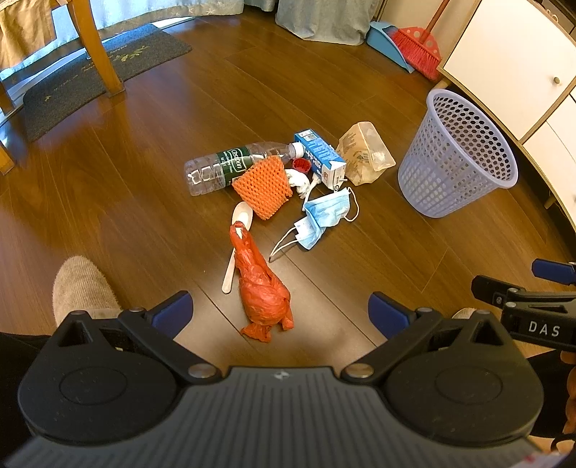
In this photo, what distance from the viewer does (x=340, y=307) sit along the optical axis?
43.9 centimetres

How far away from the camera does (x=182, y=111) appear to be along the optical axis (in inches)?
22.32

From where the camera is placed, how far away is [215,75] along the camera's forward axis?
0.640 m

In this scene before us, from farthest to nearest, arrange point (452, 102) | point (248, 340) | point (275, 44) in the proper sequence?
point (275, 44) → point (452, 102) → point (248, 340)

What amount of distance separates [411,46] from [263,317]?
1.135 metres

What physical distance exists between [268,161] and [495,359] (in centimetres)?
44.0

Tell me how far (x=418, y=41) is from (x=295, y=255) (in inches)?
40.73

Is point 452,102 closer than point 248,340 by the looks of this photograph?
No

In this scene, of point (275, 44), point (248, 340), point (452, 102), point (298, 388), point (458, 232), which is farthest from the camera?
point (275, 44)

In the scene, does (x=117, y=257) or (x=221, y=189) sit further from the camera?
(x=221, y=189)

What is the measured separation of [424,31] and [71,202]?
1.303 m

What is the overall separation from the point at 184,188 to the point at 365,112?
0.511m

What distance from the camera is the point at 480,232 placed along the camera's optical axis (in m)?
0.568

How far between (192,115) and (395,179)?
0.496m

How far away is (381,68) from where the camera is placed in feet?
2.642

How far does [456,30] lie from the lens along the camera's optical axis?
659 mm

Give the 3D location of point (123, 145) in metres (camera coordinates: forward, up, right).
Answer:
(0.500, 0.187, -0.352)

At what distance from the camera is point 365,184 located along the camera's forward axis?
1.823 feet

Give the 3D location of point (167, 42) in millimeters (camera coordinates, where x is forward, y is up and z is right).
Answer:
(691, 640, -391)

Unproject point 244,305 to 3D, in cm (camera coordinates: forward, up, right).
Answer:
(37.7, -10.9, -5.4)

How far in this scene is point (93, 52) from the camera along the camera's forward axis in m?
0.387

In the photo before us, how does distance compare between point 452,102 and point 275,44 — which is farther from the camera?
point 275,44

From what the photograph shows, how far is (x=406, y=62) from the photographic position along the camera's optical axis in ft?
2.829
